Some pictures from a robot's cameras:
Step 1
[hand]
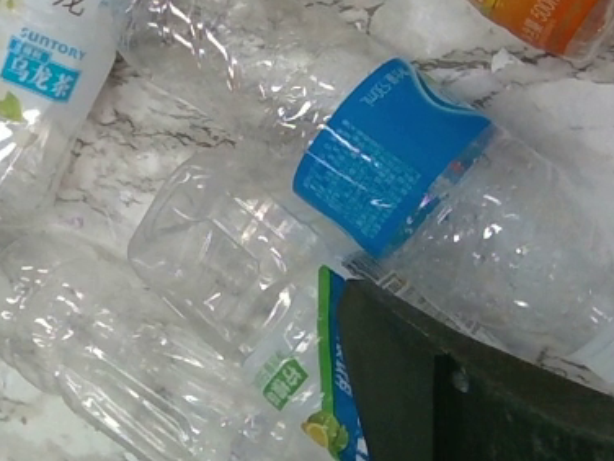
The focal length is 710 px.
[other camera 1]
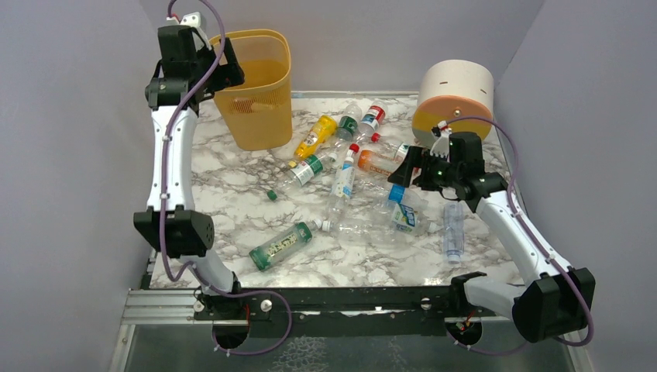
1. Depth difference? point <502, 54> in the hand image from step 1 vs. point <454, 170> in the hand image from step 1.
4.8 centimetres
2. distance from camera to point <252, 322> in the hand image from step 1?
25.3 centimetres
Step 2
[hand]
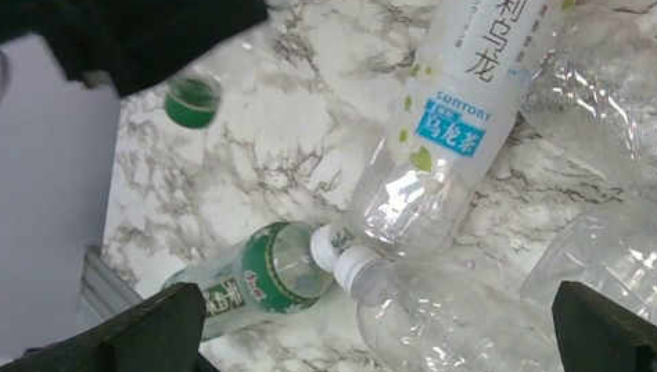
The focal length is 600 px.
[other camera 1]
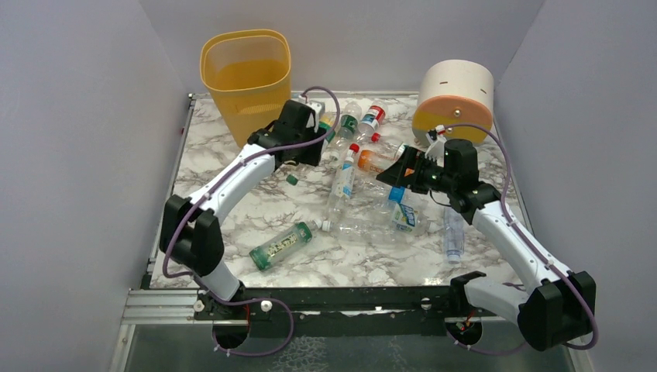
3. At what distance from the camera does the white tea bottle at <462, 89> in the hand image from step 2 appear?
29.1 centimetres
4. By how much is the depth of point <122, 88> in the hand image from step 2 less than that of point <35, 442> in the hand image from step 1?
9.2 centimetres
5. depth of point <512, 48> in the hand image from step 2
28.2 centimetres
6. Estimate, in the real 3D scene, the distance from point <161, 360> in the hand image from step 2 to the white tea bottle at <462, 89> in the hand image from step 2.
21.0 centimetres
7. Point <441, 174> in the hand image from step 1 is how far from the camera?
23.0 centimetres
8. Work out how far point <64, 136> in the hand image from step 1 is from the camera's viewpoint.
31.0 centimetres
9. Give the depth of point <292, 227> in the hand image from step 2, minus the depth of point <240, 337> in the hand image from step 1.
16.1 centimetres
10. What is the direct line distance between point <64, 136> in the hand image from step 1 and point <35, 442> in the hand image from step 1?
18.5 centimetres
